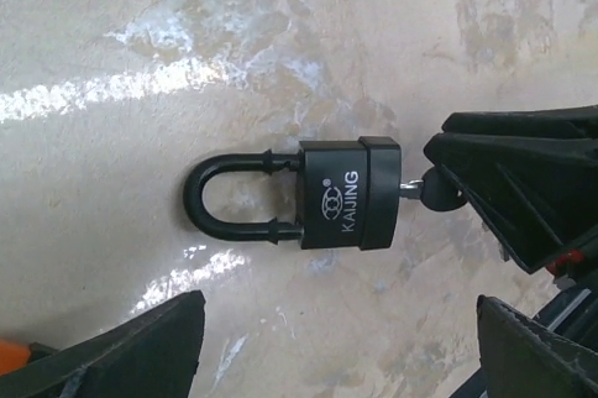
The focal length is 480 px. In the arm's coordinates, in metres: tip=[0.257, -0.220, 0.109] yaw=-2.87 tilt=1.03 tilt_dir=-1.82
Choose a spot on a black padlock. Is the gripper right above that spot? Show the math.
Black padlock: pixel (347, 179)
Going straight down, the gripper lands at: (209, 274)
Gap right in the picture ≈ 0.053 m
Gap up in the picture ≈ 0.044 m
Picture right, in the arm's axes = (cos(yaw), sin(yaw)) = (cos(-2.87), sin(-2.87)) = (-0.963, -0.268)
Picture up, in the arm's axes = (-sin(yaw), cos(yaw)) = (0.268, -0.963)
Move = gap right × picture right + gap up × picture up = 0.053 × (-0.963, -0.268) + 0.044 × (0.268, -0.963) = (-0.039, -0.057) m
Target = tip + move = (0.257, -0.220) + (-0.039, -0.057) = (0.218, -0.277) m
Length of the move = √((-0.039)² + (-0.057)²) = 0.069 m
Lined up (within 0.02 m)? 0.069 ≥ 0.02, so no
